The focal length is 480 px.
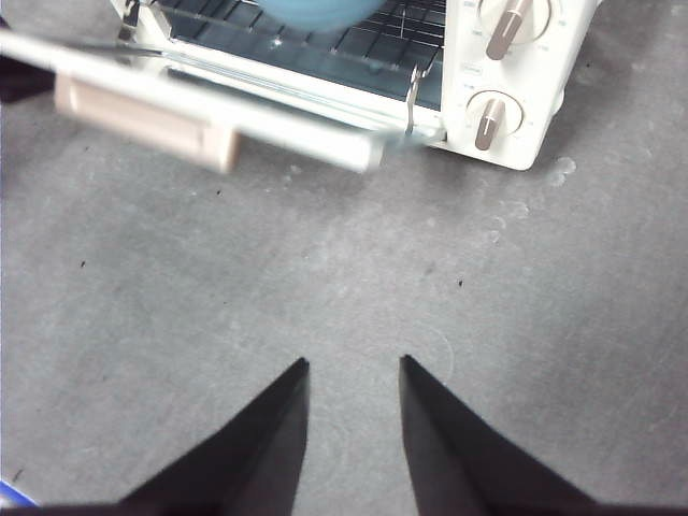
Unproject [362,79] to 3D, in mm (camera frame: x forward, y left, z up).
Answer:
(401, -8, 147)

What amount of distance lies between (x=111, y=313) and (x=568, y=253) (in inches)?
13.57

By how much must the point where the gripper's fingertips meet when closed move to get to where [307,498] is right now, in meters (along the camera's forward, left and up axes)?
(0.177, 0.029, -0.120)

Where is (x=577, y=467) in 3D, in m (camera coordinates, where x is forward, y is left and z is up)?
(0.291, -0.134, -0.126)

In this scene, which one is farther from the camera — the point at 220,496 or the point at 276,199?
the point at 276,199

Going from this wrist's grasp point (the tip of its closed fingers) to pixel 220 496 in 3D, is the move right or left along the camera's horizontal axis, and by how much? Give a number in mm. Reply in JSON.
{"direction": "left", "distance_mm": 19}

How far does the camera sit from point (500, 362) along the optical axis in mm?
323

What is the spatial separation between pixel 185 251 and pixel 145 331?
0.070m

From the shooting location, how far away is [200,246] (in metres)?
0.391

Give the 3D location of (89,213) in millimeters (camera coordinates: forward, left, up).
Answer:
(420, 226, 37)

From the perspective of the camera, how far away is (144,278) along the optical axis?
385 millimetres

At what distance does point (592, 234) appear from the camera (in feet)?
1.166

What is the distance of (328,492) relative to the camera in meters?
0.301

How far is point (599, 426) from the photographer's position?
0.299 meters

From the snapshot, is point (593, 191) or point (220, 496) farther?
point (593, 191)

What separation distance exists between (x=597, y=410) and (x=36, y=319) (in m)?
0.409

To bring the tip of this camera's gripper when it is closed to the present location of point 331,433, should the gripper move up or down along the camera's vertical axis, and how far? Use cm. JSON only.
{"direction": "down", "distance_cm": 8.6}

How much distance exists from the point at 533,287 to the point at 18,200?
0.443 metres

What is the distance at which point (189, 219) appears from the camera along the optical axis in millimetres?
404

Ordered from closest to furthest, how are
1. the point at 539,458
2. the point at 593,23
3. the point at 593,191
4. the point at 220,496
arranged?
the point at 220,496, the point at 539,458, the point at 593,191, the point at 593,23

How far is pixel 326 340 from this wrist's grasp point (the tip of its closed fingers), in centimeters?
22.4

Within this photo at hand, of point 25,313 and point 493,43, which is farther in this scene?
point 25,313

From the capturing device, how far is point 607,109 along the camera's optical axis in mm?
404

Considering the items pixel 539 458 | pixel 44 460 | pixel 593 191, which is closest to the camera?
pixel 539 458

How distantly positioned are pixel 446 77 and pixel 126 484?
0.335m

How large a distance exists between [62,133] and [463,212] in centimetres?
38.3

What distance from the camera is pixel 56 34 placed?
53.5 centimetres
